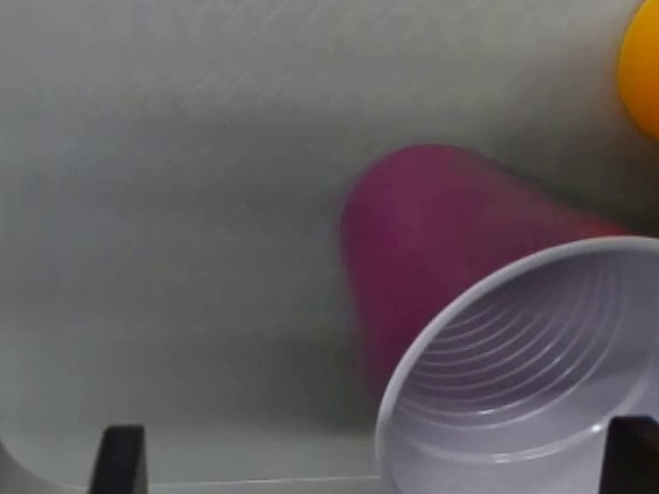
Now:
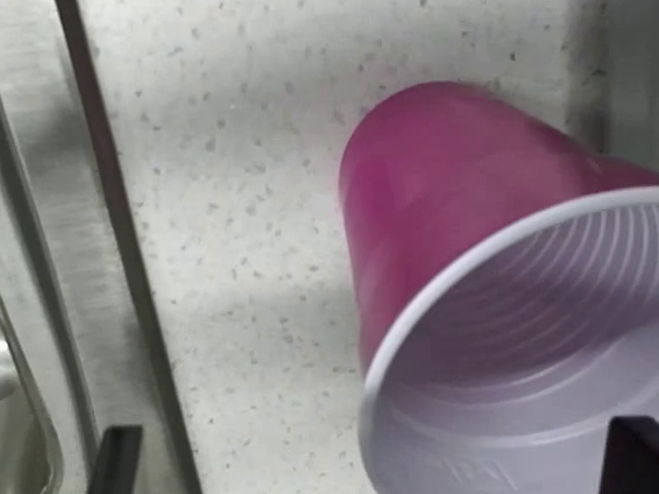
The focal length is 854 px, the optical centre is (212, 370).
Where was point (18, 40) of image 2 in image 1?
out of view
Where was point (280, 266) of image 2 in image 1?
out of view
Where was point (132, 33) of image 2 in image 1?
out of view
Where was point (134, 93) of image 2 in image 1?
out of view
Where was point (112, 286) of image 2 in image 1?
out of view
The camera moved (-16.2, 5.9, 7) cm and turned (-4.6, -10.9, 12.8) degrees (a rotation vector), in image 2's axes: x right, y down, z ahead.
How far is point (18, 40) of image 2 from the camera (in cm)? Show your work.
Same point in image 1: out of view, so can't triangulate
Estimated depth: about 23.6 cm
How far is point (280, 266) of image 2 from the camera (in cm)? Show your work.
Same point in image 1: out of view, so can't triangulate
Estimated depth: about 28.7 cm
